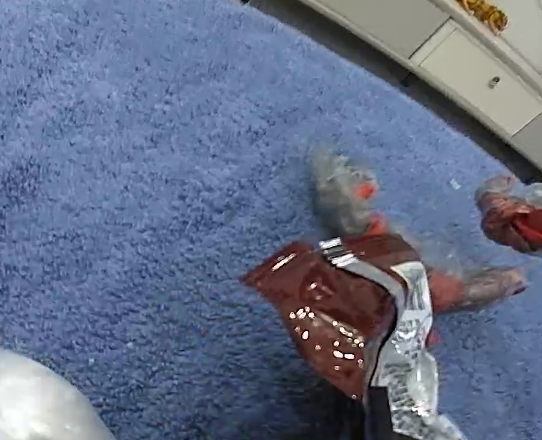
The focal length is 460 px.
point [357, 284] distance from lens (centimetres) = 11.7
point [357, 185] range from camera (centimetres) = 20.2
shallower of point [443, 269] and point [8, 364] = point [8, 364]
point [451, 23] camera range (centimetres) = 143.2
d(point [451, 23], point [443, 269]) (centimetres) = 152.4
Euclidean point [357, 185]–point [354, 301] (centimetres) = 9.5
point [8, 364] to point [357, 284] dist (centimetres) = 9.3
